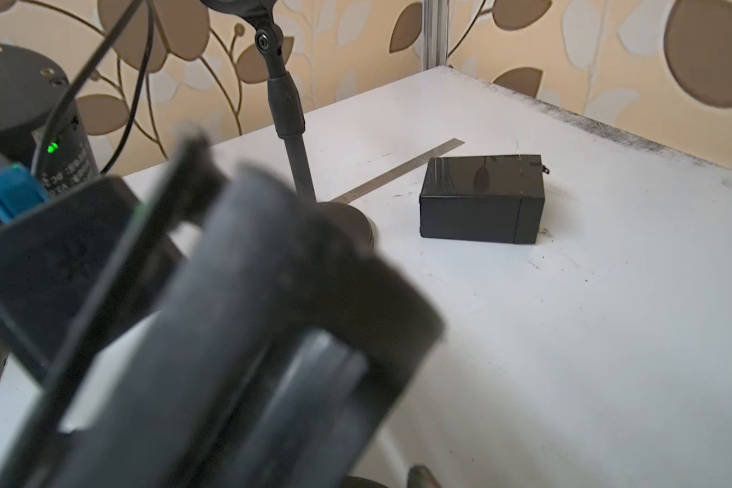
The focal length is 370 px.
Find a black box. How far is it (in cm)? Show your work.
Location: (482, 198)
Edges: (480, 240), (485, 156)
Size in the image = sqrt((485 - 480)^2 + (240 - 156)^2) = 84 px
True size ≈ 7.6 cm
Depth = focal length * true size / size in the image = 370 * 7.6 / 84 = 33.5 cm
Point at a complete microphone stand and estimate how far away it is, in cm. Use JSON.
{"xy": [248, 3], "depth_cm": 24.6}
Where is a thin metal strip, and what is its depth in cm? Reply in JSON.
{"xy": [453, 143], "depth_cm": 47.1}
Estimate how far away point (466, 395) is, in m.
0.24
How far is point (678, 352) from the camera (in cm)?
23.5
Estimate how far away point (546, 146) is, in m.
0.42
